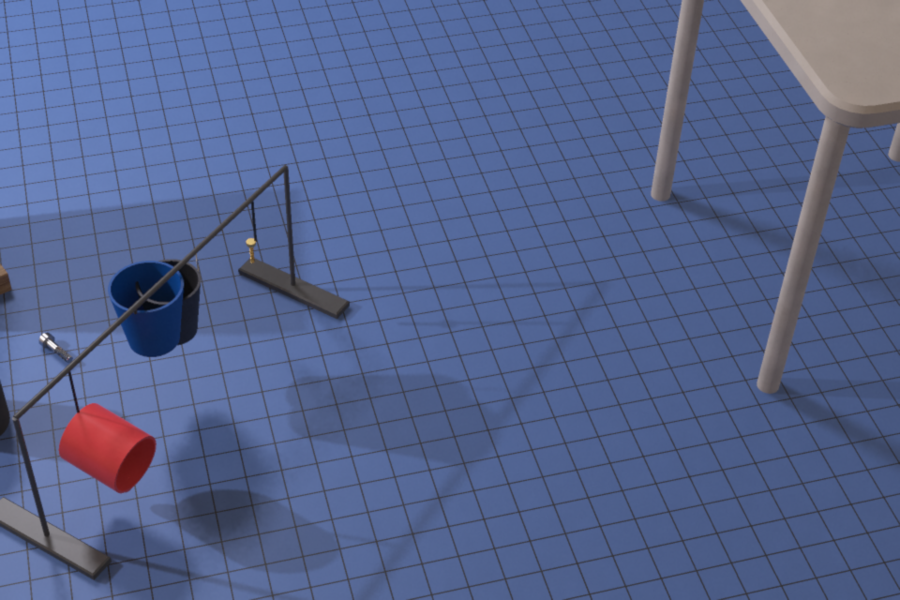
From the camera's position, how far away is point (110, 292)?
5.587ft

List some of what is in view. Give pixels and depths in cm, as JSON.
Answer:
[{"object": "cup", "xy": [152, 323], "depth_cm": 170.0}]

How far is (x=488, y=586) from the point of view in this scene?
5.515 feet

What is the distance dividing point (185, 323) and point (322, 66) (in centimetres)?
72.7

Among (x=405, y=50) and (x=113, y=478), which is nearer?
(x=113, y=478)

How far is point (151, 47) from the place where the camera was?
2386 mm

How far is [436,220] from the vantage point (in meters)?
2.11

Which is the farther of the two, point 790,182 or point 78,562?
point 790,182

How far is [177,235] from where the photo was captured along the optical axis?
2.08 metres

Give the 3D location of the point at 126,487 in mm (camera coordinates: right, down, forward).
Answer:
(-362, 210, 1675)

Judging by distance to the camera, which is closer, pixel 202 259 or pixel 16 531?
pixel 16 531

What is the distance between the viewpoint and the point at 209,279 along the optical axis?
79.36 inches

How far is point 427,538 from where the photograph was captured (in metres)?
1.73

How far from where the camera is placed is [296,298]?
1.99 m

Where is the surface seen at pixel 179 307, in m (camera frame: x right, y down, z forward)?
(-0.310, 0.008, 1.718)

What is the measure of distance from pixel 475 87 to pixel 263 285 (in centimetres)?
53.6

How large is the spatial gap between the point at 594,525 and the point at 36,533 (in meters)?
0.64

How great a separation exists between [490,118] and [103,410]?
855 millimetres
